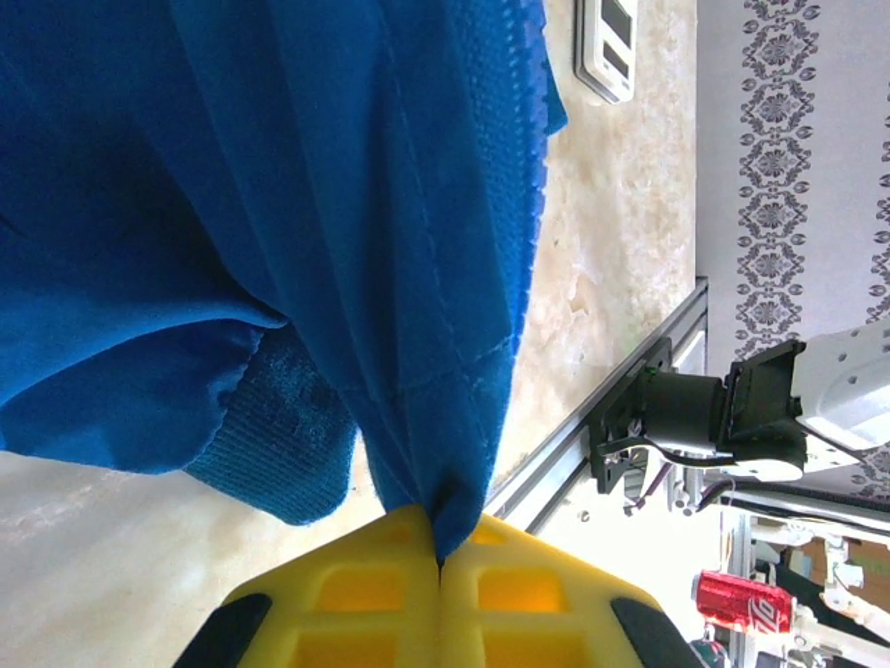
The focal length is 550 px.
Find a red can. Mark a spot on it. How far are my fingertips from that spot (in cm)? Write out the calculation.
Where the fingertips would meet: pixel (440, 538), depth ~ 9.4 cm
Red can: pixel (746, 606), depth ~ 70.0 cm
Ahead = object depth - fingertip depth = 70.0 - 9.4 = 60.6 cm
Right of the fingertips ~ 40.1 cm
Down from the fingertips ~ 31.1 cm
Total distance = sqrt(ahead**2 + right**2 + down**2) = sqrt(60.6**2 + 40.1**2 + 31.1**2) = 79.0 cm
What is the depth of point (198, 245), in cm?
11.9
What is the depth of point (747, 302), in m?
0.676
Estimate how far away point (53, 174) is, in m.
0.103
